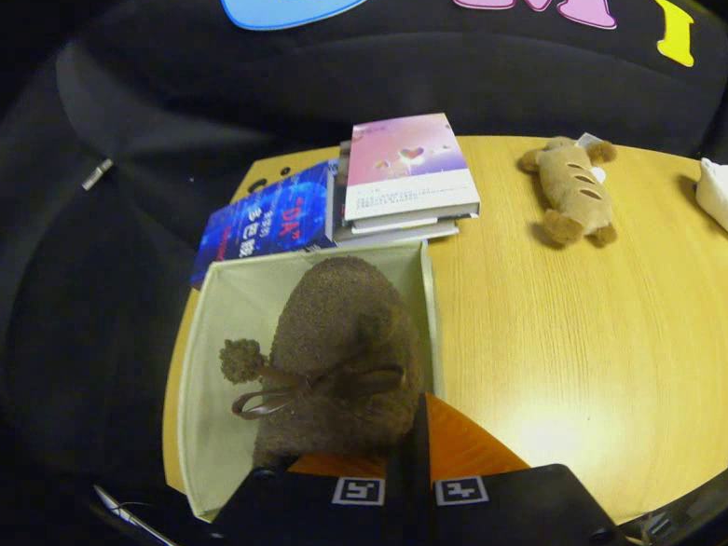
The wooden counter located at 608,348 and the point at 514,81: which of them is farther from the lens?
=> The point at 514,81.
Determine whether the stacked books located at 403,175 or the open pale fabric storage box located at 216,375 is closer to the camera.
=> The open pale fabric storage box.
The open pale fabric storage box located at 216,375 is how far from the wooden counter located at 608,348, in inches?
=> 16.6 inches.
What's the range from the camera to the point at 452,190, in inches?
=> 13.1 inches.
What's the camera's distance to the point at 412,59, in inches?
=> 17.0 inches.
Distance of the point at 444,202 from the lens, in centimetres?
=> 32.5 centimetres.
